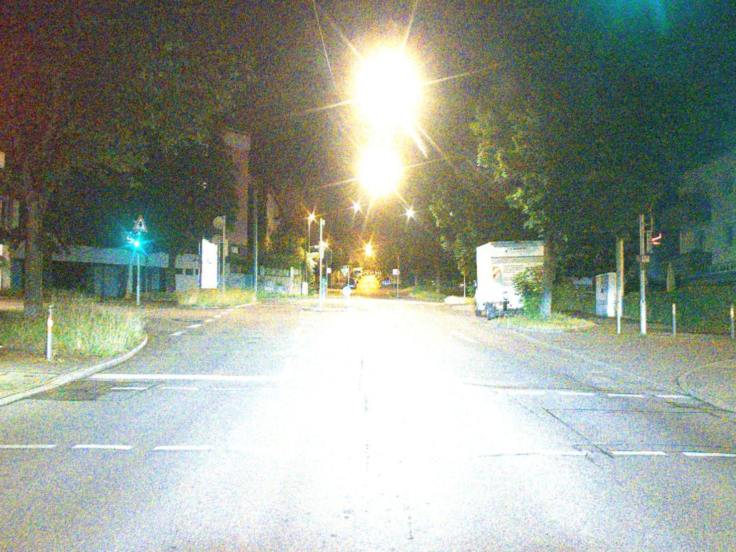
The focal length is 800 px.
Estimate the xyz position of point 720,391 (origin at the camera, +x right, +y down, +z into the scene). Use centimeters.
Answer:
(508, 159, 1144)

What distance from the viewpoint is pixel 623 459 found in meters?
7.03

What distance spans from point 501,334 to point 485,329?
8.79 feet

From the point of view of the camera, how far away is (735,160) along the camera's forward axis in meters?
40.8

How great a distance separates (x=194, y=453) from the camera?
7163 mm

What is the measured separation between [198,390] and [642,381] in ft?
23.3

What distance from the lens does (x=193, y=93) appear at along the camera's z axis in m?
22.3

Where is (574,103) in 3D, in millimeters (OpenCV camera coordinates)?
(6406, -5099, 24750)

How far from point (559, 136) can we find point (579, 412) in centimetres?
1688

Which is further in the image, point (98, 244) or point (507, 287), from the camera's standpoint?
point (98, 244)

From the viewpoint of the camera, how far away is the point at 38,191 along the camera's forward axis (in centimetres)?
1861

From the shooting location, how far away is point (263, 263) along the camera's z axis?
70672mm

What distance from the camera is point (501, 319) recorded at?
2963 centimetres

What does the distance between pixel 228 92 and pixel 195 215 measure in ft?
95.5

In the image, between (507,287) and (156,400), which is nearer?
(156,400)

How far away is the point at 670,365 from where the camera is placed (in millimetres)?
14849

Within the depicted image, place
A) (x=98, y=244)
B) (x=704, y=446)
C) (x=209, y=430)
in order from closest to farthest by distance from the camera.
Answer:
(x=704, y=446), (x=209, y=430), (x=98, y=244)

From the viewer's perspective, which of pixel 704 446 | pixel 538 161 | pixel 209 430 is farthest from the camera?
pixel 538 161

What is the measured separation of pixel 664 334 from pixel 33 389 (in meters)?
17.5

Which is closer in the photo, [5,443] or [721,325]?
[5,443]

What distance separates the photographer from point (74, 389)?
36.9 feet

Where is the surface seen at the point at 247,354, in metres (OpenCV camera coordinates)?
(-2.51, 1.54, 16.72)

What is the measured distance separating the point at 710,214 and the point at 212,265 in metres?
32.9
